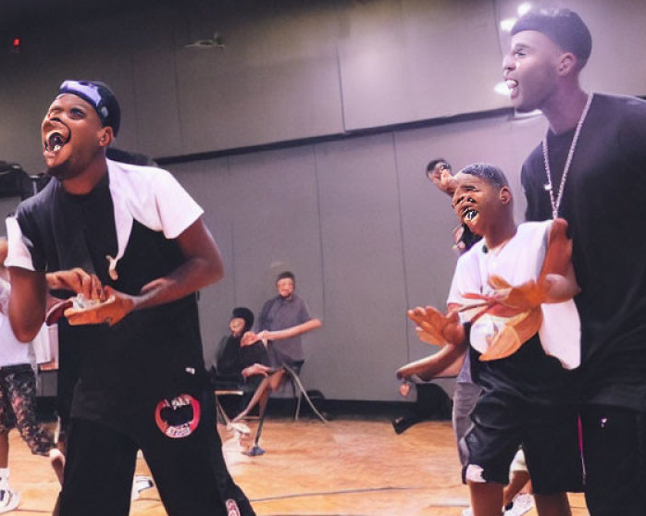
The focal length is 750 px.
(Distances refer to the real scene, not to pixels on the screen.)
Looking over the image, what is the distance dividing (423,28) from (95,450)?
6.06 m

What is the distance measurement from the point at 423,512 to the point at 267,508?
92cm

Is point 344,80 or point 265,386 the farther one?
point 344,80

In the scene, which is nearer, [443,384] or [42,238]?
[42,238]

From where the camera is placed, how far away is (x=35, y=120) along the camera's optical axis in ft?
31.2

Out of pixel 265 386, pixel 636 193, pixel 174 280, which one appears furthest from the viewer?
pixel 265 386

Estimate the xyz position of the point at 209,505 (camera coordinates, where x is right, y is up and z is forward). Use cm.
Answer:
(-35, -77, 237)

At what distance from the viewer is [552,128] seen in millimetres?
2103

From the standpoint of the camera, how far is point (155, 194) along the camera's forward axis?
241cm

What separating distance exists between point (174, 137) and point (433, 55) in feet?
10.3

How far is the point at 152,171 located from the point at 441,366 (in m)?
1.12

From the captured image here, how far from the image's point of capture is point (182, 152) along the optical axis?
862 cm

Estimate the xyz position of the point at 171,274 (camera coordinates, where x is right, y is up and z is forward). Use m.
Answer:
(-0.47, -0.05, 2.36)

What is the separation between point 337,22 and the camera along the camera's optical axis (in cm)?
788

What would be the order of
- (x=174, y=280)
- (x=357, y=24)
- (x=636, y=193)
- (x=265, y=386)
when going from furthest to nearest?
1. (x=357, y=24)
2. (x=265, y=386)
3. (x=174, y=280)
4. (x=636, y=193)

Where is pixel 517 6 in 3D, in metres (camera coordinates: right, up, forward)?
(1.84, 2.39, 7.01)

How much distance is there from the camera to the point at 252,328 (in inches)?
298

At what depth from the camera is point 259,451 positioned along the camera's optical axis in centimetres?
611

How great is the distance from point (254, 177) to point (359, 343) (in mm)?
2192

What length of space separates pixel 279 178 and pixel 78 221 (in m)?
5.90

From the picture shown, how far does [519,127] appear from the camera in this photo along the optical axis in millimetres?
7028

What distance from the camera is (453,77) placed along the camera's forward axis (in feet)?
23.8

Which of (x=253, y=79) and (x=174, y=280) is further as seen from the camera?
(x=253, y=79)
